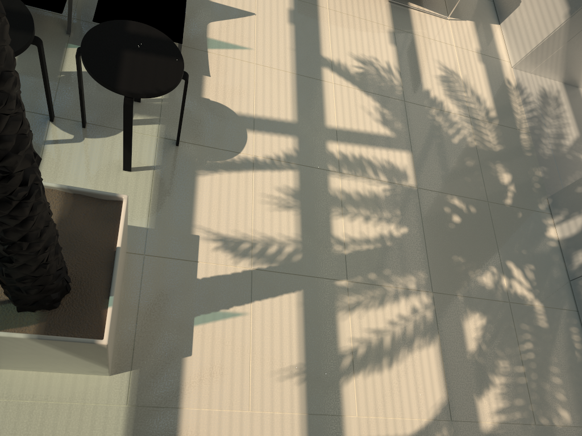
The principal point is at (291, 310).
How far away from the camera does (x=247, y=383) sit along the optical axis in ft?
11.6

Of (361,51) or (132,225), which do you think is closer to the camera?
(132,225)

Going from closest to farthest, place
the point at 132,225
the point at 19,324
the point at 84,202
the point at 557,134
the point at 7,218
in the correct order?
the point at 7,218 < the point at 19,324 < the point at 84,202 < the point at 132,225 < the point at 557,134

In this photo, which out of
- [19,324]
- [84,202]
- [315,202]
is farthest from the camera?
[315,202]

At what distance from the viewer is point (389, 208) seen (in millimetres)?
4627

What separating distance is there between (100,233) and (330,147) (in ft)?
8.33

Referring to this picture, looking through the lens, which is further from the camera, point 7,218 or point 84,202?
point 84,202

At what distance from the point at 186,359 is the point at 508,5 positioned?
6278 millimetres

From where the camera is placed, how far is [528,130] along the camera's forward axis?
227 inches

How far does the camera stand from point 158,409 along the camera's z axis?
330 centimetres

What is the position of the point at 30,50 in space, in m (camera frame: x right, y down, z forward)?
(-2.15, -2.15, 4.10)

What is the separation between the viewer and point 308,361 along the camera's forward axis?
3764 millimetres

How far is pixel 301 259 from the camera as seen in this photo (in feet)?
13.5

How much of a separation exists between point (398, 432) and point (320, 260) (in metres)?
1.52

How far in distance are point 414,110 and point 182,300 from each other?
3372 mm

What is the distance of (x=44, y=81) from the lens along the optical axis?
3.55m

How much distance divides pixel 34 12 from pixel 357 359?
4.04 metres

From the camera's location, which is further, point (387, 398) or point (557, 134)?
point (557, 134)

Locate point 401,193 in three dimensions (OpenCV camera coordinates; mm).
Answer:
(1059, -1114, 4745)

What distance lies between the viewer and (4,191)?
1796 millimetres

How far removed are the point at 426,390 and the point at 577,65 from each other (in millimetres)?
4941

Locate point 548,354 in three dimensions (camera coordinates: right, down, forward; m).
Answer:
(2.35, 0.41, 4.52)

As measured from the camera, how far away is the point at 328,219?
435 cm
